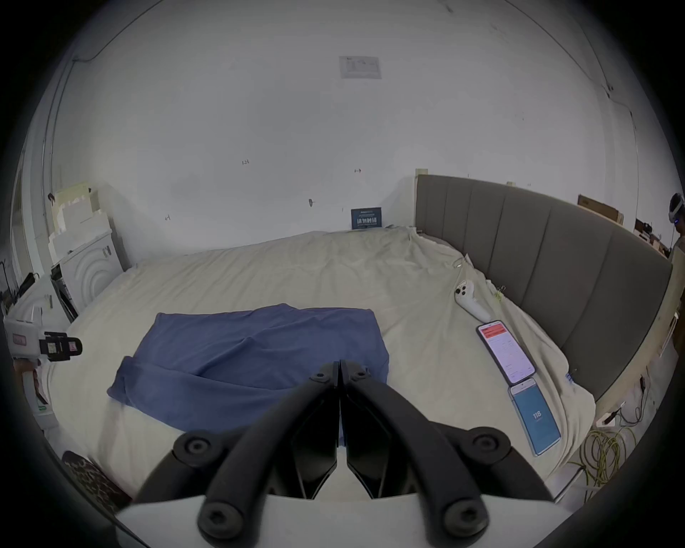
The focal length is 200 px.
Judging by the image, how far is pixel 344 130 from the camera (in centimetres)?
90.6

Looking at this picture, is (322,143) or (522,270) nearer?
(522,270)

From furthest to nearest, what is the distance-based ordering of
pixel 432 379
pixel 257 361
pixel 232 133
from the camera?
1. pixel 232 133
2. pixel 257 361
3. pixel 432 379

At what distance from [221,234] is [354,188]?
2.765ft

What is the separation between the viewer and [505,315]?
0.385 meters

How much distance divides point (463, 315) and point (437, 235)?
0.492 m

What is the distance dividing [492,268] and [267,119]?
1212mm

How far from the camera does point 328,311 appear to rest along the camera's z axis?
481 mm

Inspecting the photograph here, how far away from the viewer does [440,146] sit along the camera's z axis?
0.968 metres

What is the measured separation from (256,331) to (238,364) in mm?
92

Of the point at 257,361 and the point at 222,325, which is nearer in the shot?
the point at 257,361

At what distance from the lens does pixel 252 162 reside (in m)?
0.926

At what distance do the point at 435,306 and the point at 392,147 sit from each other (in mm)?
934

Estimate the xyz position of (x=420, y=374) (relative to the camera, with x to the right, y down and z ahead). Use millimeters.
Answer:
(140, 181, 324)

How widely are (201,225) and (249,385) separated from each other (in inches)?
44.36

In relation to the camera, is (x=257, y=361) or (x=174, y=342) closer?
(x=257, y=361)

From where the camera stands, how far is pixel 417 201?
3.289 ft

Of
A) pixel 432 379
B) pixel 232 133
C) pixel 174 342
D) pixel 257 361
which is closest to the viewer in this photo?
pixel 432 379

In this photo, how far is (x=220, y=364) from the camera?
13.92 inches

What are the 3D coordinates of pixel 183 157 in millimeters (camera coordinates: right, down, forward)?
(-948, -700, 825)

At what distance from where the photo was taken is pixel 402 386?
0.309 meters

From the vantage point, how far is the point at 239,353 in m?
0.379

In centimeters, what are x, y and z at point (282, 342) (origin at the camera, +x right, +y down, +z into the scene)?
(-12.9, 14.4, 40.4)
